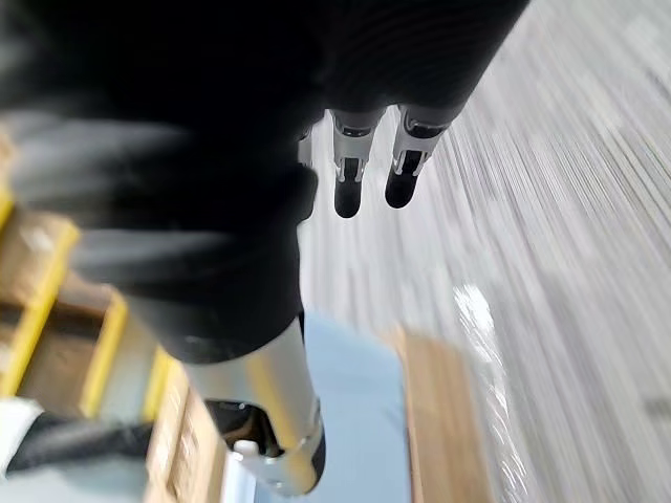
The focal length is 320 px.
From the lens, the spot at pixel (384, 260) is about 90 centimeters away.
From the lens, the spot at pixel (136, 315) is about 9 centimeters away.
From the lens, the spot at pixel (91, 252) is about 6 centimeters away.
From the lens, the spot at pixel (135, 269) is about 6 centimeters away.
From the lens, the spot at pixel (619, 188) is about 53 centimeters away.
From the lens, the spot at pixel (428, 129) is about 12 centimeters away.
